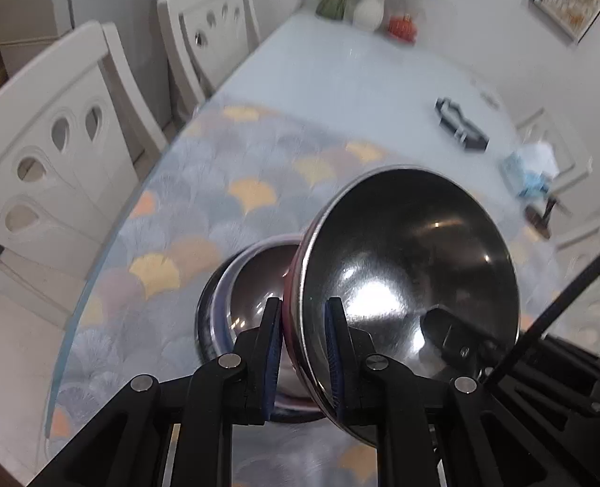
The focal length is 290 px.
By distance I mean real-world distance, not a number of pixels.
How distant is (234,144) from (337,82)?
11.62 inches

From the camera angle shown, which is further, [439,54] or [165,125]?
[165,125]

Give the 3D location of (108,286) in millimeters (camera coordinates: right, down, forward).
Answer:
(-195, 46, 247)

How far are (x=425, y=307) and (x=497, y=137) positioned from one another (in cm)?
72.1

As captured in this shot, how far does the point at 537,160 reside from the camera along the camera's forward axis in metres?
0.470

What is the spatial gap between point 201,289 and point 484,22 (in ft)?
3.693

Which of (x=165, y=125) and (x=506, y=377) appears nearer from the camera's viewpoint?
(x=506, y=377)

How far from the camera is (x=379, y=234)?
0.148 metres

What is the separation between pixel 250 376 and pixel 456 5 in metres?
1.110

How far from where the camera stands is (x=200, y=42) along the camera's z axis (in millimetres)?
474

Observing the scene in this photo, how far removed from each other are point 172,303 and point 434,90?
762 millimetres

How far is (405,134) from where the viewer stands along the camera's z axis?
48.4cm

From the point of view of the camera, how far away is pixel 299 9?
70.0cm

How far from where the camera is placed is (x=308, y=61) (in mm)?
535

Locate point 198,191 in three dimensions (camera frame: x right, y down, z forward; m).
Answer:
(-0.119, -0.060, 0.320)

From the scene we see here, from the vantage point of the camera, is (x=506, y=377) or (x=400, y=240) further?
(x=400, y=240)

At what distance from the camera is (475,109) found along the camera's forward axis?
649mm

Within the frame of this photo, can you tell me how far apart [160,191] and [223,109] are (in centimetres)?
17.3

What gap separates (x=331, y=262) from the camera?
14.3cm

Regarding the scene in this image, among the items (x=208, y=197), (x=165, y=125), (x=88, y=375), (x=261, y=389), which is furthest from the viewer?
(x=165, y=125)

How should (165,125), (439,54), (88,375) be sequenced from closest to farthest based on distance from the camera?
(88,375) < (439,54) < (165,125)

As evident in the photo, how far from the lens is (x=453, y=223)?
0.141m

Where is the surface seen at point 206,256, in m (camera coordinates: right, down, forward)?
(-0.097, 0.014, 0.290)
